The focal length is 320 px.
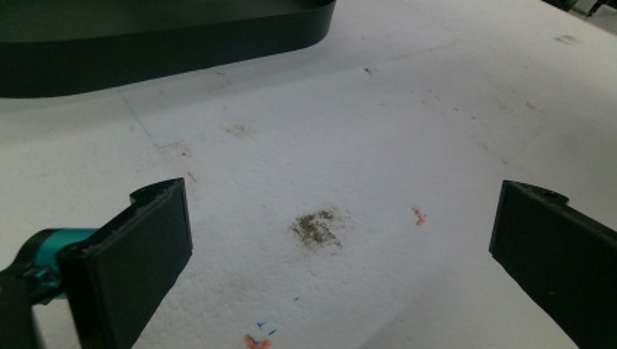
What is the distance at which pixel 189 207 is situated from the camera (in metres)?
0.139

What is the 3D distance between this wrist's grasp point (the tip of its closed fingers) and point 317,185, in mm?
51

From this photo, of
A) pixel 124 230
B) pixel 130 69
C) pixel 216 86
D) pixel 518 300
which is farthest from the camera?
pixel 216 86

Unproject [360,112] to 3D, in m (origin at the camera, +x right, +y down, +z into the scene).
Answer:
(0.036, -0.041, 0.212)

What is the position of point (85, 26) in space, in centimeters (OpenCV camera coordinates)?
(-15.1, -10.0, 21.2)

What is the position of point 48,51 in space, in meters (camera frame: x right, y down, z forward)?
(-0.124, -0.059, 0.150)

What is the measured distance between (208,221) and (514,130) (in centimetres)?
23.2

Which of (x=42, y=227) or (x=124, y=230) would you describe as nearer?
(x=124, y=230)

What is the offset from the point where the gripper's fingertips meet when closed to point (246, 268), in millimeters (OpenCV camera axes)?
(-35, 31, 14)

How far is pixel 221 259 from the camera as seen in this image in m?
0.127

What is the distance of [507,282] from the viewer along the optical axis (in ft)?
0.480

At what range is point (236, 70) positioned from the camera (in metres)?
0.216

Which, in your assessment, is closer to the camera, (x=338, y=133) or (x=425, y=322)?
(x=425, y=322)

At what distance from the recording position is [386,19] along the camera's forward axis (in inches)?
13.20

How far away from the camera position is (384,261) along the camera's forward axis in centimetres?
14.1

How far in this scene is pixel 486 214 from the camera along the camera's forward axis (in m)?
0.173

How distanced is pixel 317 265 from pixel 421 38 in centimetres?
28.1

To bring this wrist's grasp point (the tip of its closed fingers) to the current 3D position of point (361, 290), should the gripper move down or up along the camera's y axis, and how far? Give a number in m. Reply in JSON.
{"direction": "down", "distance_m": 0.042}

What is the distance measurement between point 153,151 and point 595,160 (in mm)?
302

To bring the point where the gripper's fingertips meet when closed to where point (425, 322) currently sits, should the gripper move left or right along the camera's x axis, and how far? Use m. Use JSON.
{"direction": "right", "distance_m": 0.037}

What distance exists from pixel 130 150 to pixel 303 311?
0.365ft

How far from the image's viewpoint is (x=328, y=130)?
193mm

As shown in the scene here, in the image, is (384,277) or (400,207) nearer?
(384,277)

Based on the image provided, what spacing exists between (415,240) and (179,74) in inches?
6.75

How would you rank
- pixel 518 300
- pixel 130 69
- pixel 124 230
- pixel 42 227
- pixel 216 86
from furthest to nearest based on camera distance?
1. pixel 216 86
2. pixel 130 69
3. pixel 518 300
4. pixel 42 227
5. pixel 124 230

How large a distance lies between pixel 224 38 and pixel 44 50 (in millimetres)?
94

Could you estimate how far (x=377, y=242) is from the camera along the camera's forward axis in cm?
14.7
